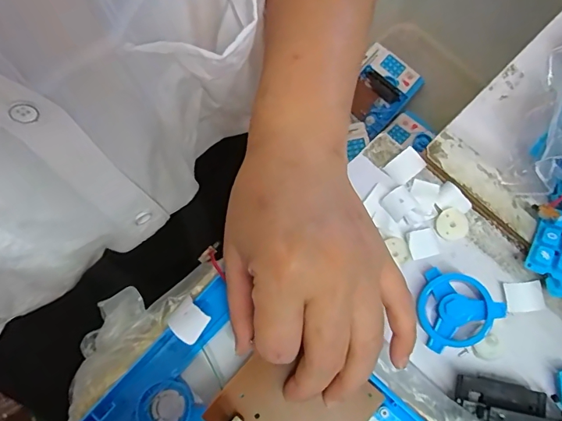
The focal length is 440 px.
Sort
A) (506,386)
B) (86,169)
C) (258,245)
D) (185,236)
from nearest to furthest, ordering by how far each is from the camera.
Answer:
(258,245) → (86,169) → (506,386) → (185,236)

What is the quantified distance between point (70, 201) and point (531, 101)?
1.063 feet

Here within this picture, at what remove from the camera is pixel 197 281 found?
28.0cm

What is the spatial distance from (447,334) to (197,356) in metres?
0.162

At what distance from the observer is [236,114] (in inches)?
14.12

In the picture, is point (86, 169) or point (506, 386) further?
point (506, 386)

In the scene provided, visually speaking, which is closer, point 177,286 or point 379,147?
point 177,286

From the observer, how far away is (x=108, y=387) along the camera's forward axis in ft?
0.863

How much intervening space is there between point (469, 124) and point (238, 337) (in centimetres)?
23.4

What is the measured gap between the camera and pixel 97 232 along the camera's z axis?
0.259 meters

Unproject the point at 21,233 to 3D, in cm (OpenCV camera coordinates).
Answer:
(-13.1, 1.2, 23.7)

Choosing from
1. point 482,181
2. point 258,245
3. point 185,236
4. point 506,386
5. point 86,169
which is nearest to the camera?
point 258,245

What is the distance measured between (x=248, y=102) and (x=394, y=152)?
0.390 ft

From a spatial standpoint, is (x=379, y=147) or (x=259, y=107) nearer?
(x=259, y=107)

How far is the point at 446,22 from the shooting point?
113.5 centimetres

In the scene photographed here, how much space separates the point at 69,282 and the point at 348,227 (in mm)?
196

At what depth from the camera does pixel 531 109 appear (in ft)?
1.066

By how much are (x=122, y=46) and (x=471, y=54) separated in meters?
1.098

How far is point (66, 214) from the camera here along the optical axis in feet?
0.788

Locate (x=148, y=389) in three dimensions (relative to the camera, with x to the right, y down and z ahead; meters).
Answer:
(-0.077, 0.106, 0.265)

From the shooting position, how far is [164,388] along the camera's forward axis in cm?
26.5

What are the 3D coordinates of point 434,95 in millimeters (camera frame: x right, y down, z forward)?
(418, -312, 1172)

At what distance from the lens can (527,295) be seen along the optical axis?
11.55 inches
